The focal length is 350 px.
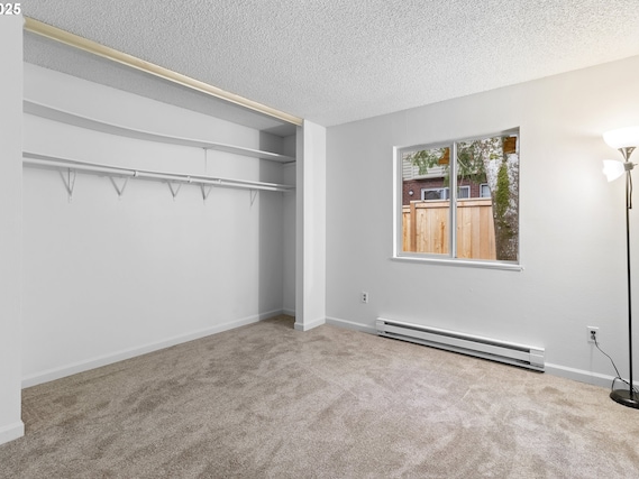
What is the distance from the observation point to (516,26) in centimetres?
205

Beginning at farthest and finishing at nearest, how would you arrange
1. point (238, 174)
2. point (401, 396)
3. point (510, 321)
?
point (238, 174) > point (510, 321) > point (401, 396)

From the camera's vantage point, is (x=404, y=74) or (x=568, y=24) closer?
(x=568, y=24)

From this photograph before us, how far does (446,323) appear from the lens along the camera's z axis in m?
3.26

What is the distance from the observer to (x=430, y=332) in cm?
328

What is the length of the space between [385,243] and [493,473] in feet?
7.67

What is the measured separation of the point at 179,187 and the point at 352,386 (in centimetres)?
245

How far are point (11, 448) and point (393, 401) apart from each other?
7.03 ft

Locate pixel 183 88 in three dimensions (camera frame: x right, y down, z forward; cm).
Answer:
(-113, -126, 291)

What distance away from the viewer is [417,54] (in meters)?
2.40

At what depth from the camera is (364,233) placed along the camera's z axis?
385 centimetres

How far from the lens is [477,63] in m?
2.51

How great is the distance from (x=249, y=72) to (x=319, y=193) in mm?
1664

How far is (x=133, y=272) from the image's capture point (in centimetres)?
315

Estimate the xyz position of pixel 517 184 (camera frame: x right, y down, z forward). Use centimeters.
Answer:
(174, -48, 298)

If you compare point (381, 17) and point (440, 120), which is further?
point (440, 120)

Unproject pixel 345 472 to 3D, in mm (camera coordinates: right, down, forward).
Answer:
(125, 1110, 1638)

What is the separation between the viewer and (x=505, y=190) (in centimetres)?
305

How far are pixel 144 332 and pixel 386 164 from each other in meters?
2.89

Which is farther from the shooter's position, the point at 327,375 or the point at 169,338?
the point at 169,338

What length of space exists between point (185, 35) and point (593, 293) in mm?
3376

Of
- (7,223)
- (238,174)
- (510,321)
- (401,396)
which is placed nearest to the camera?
(7,223)

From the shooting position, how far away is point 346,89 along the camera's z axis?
119 inches
